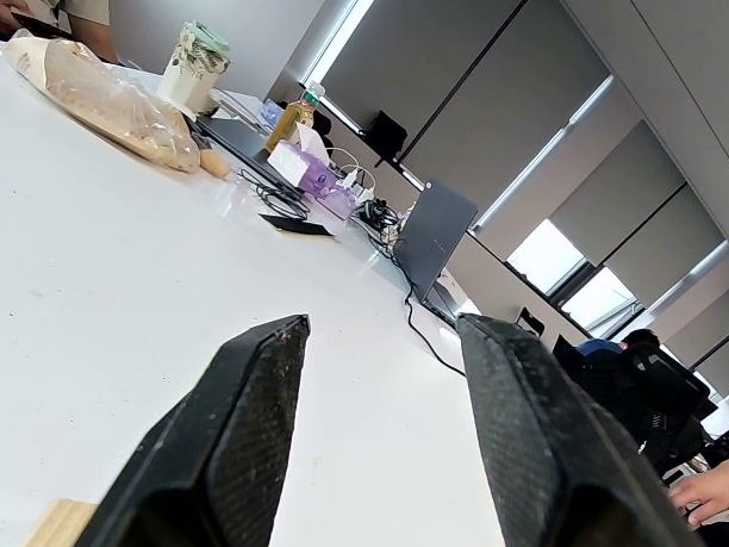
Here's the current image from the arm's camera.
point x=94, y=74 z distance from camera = 429mm
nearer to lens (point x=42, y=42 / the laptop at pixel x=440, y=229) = point x=42, y=42
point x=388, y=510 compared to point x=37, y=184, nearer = point x=388, y=510
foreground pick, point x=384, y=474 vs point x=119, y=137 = point x=384, y=474
